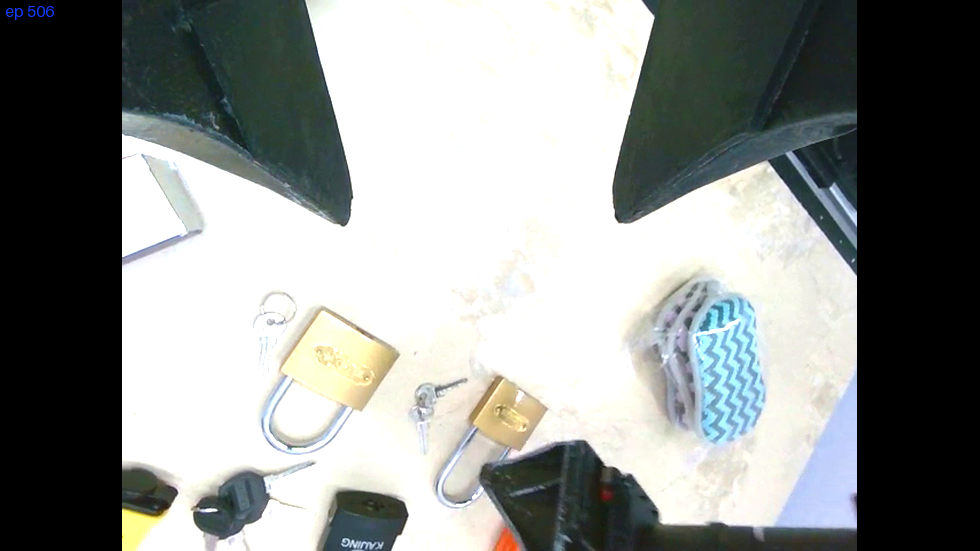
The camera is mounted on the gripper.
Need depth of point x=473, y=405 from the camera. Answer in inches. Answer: 15.0
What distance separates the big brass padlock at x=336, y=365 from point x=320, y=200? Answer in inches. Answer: 8.8
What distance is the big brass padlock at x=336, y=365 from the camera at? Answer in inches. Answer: 12.4
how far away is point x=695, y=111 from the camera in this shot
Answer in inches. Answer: 3.7
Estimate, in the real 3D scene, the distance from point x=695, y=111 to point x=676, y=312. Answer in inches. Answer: 14.5
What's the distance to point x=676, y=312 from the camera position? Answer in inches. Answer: 16.8
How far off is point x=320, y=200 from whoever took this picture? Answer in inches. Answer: 4.7
